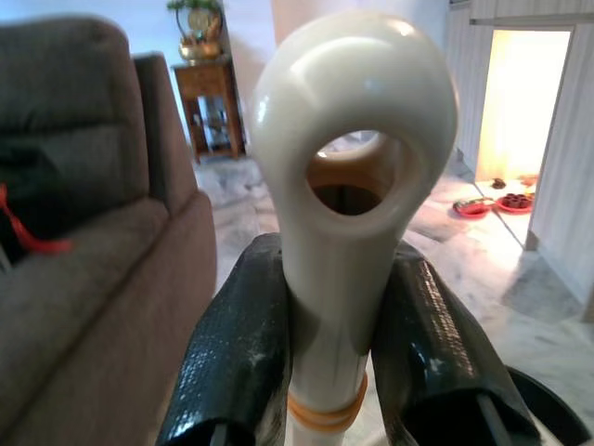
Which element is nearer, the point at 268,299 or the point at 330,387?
the point at 268,299

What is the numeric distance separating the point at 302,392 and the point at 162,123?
94.2 centimetres

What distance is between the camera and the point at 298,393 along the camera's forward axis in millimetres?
95

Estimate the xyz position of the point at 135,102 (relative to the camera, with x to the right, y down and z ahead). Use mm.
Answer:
(-365, -264, 839)

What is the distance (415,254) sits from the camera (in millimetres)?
84

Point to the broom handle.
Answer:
(348, 186)

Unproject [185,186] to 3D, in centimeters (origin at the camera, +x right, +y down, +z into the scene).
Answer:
(-30.9, -9.6, 102.4)

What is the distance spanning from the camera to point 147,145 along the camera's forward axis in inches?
35.28

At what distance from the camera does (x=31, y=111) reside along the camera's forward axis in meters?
0.775

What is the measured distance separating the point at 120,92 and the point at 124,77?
0.036 m

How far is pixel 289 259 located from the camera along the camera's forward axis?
0.069 metres

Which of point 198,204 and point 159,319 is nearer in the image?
point 159,319

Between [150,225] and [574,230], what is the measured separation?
1.196 meters

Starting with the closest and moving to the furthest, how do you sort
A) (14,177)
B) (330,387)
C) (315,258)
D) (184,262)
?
1. (315,258)
2. (330,387)
3. (14,177)
4. (184,262)

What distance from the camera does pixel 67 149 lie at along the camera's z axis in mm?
784

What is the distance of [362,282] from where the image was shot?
0.067 m

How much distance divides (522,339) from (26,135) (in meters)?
1.341

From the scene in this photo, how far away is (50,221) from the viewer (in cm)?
78.0
